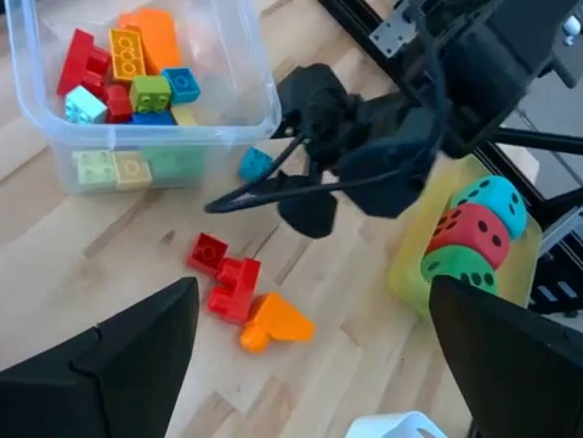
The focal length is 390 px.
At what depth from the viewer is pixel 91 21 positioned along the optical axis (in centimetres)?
43.9

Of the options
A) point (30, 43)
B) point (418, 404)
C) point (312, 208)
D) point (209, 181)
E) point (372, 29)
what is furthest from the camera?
point (372, 29)

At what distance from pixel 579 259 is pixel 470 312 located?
0.848 m

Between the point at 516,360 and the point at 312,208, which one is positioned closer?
the point at 516,360

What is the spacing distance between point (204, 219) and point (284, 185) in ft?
0.369

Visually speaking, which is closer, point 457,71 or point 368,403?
point 457,71

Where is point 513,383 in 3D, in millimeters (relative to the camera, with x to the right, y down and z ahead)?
(42, 32, 75)

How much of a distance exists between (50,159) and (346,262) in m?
0.347

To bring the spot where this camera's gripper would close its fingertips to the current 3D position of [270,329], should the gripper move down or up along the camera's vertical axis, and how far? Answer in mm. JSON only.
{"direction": "down", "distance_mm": 89}

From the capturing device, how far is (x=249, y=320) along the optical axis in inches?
15.39

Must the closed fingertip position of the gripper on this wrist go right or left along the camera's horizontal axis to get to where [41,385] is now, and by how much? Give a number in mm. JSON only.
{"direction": "left", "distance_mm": 38}

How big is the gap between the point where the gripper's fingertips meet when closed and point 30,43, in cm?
25.8

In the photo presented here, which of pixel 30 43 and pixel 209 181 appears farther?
pixel 209 181

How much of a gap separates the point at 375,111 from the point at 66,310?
32.1 cm

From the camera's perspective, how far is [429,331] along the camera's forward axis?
1.746 ft

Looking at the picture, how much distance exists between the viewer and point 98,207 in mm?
376

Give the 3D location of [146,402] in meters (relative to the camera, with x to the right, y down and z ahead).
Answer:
(-0.028, 0.035, 0.074)

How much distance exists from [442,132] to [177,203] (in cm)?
27.0

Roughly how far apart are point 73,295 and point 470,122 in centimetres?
36.4

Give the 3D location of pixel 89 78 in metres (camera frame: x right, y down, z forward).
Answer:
(-0.201, -0.139, 0.385)

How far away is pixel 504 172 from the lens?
2.437 ft

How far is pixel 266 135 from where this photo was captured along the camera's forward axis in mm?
321

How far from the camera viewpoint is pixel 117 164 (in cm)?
37.4

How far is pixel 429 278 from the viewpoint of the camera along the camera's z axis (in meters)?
0.494

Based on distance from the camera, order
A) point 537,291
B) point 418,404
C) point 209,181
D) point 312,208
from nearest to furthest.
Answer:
1. point 312,208
2. point 209,181
3. point 418,404
4. point 537,291

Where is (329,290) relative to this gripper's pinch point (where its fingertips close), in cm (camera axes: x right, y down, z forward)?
(3.8, 6.6, 36.7)

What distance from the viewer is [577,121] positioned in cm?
298.1
